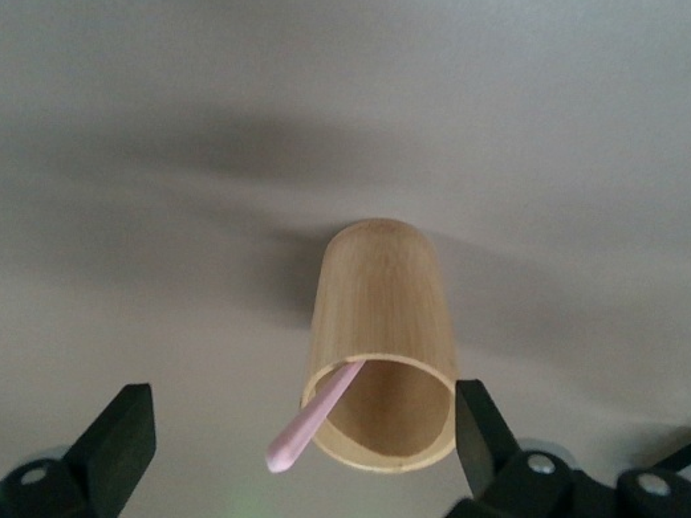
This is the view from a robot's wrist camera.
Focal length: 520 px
[INFO] gripper opening for the brown cylindrical holder: 7.3 centimetres
[INFO] closest between the pale-pink chopstick and the brown cylindrical holder: The pale-pink chopstick
[INFO] the brown cylindrical holder estimated length: 14.6 centimetres
